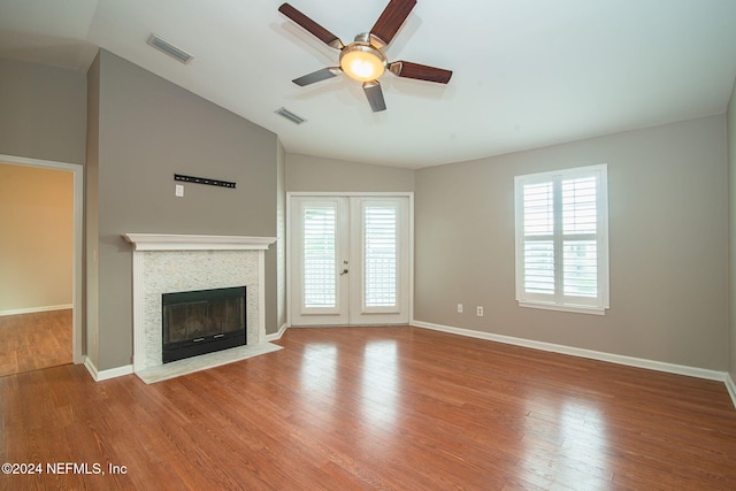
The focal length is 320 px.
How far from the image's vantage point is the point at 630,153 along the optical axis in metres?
3.57

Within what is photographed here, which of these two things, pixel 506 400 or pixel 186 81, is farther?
pixel 186 81

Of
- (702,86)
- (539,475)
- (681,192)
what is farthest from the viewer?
(681,192)

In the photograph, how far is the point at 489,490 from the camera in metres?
1.74

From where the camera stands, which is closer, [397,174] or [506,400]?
[506,400]

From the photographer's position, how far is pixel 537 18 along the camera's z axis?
208 centimetres

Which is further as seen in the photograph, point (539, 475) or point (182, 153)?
point (182, 153)

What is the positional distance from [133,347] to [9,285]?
468 centimetres

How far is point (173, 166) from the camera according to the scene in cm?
360

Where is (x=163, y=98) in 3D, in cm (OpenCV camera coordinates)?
(-222, -160, 352)

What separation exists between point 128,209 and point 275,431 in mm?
2655

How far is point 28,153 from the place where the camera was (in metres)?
3.21

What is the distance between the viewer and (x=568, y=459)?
201 cm

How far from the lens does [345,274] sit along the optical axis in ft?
17.4

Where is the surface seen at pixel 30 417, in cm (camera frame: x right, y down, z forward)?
(-254, 130, 244)

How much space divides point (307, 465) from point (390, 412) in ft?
2.69

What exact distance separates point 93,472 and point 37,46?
12.0ft

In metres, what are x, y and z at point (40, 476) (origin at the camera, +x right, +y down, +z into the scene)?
(-1.85, 1.31, 1.83)

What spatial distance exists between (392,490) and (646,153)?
4076 millimetres

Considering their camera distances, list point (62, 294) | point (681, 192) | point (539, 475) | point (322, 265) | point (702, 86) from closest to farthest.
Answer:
point (539, 475) < point (702, 86) < point (681, 192) < point (322, 265) < point (62, 294)

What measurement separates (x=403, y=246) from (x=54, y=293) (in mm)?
6718

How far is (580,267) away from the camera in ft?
12.7

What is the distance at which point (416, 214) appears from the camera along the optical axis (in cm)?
537
